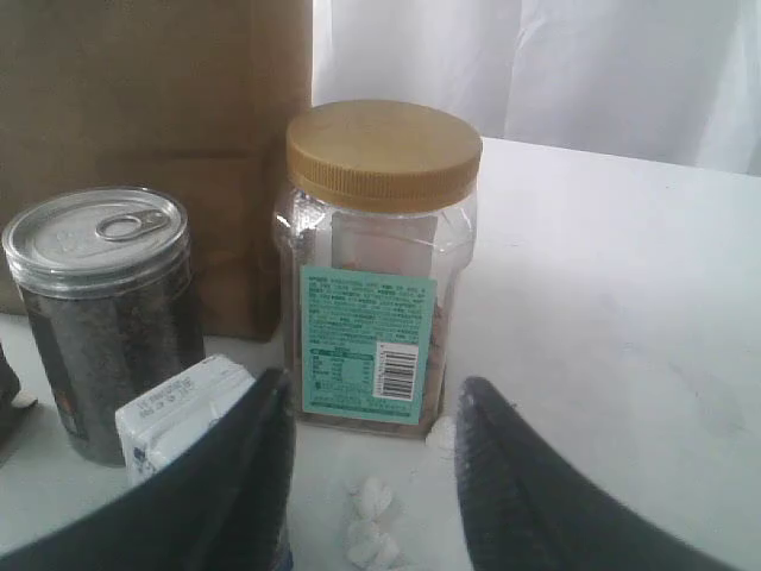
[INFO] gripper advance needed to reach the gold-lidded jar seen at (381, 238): 0.142 m
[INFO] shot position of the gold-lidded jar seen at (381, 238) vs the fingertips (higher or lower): higher
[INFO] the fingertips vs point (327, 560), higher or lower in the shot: higher
